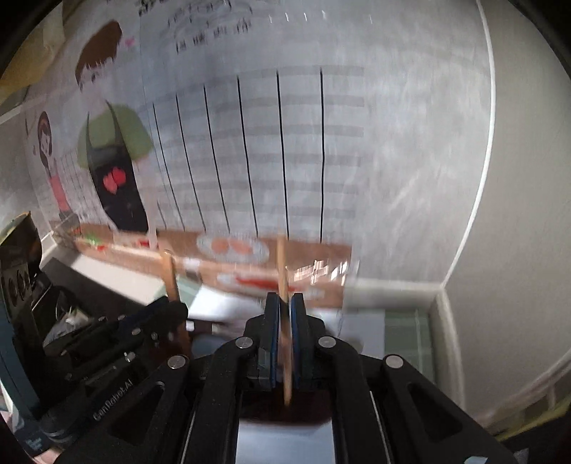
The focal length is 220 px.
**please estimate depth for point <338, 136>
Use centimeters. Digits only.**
18.7

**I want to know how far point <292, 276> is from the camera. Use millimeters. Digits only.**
300

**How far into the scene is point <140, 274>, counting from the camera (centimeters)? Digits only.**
40.4

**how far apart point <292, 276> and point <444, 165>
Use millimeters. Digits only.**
235

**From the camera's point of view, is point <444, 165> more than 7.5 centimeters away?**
Yes

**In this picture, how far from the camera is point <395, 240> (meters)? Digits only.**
0.236

